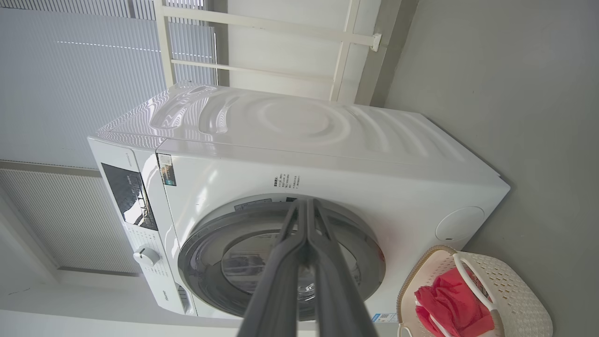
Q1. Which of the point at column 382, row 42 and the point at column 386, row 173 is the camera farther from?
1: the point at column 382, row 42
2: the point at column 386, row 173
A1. 1

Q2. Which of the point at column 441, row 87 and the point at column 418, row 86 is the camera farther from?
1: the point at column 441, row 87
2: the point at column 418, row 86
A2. 2

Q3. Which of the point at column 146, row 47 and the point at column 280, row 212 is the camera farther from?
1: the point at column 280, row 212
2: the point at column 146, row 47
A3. 2

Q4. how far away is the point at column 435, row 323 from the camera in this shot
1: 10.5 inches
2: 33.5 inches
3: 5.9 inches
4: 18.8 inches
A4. 4

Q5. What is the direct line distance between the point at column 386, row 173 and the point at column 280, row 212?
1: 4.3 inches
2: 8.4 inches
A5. 2

